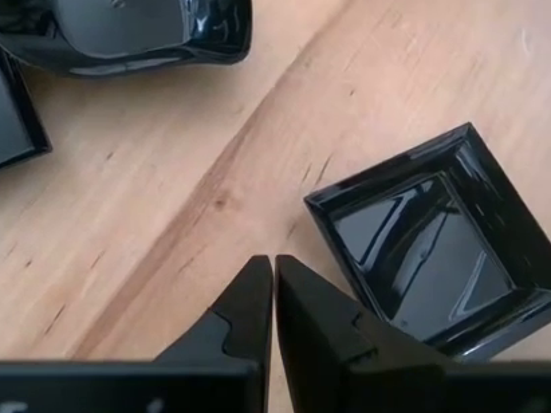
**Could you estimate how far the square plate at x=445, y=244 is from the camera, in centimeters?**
14.6 centimeters.

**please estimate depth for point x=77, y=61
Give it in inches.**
5.2 inches.

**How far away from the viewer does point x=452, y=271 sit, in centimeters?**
14.3 centimeters.

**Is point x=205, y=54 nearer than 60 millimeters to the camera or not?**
No.

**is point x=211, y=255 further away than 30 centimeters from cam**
No.

